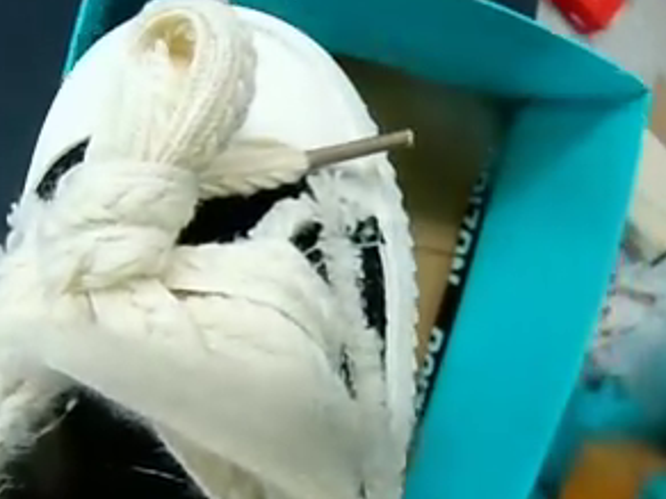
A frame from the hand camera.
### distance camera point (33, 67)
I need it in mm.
approx. 295 mm

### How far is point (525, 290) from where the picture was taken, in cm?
approx. 29.6 cm

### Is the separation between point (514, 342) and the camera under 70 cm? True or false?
true

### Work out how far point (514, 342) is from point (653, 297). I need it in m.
approx. 1.149 m

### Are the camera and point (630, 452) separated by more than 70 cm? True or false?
true

